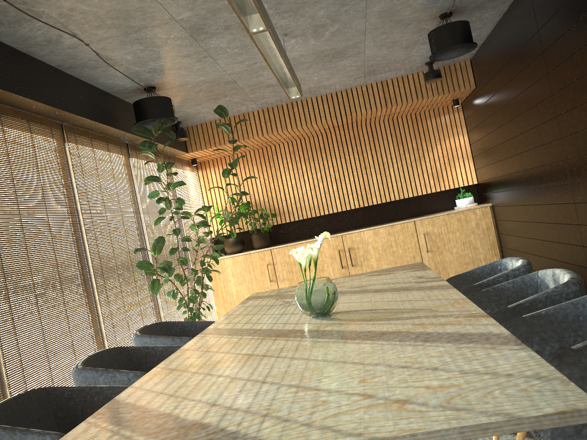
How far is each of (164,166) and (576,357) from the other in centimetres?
514

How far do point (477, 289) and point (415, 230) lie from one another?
464cm

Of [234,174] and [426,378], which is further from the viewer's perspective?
[234,174]

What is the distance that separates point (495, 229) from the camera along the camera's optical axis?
27.1ft

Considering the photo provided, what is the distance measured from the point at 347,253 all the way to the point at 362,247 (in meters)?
0.26

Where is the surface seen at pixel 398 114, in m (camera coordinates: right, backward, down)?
(1.82, -8.86, -1.83)

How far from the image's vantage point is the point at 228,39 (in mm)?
5031

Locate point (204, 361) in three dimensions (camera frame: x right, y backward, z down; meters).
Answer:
(-0.49, -2.77, 0.77)

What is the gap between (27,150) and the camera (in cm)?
458

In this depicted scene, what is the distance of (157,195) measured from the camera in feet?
22.3

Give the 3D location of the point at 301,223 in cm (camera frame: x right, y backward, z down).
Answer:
(14, -945, 7)

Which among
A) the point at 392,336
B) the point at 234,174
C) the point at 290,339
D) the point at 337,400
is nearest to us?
the point at 337,400

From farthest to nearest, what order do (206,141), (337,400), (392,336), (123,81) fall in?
(206,141) → (123,81) → (392,336) → (337,400)

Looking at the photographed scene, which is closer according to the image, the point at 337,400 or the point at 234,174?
the point at 337,400

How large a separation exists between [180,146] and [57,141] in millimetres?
3036

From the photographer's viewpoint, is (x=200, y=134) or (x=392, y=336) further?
(x=200, y=134)

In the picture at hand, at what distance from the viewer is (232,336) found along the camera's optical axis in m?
3.32

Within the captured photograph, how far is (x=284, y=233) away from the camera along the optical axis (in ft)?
31.2

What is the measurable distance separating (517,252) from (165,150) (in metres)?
5.41

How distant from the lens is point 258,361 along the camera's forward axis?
99.6 inches

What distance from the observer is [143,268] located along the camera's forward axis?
6.12 meters

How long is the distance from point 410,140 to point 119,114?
199 inches

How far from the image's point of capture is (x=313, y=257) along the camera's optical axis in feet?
11.0
